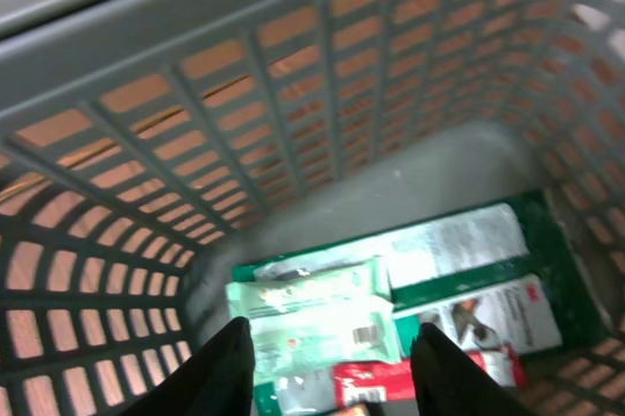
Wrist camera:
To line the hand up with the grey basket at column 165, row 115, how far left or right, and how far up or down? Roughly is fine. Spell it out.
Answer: eight centimetres left, then three centimetres up
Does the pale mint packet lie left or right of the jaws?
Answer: left
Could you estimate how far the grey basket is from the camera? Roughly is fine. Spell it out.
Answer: eighteen centimetres
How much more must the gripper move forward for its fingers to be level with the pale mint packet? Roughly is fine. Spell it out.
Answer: sixteen centimetres
